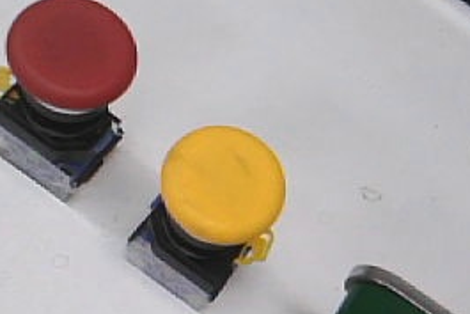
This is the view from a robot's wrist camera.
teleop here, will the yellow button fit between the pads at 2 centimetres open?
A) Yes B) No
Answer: B
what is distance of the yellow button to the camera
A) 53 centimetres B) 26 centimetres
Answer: B
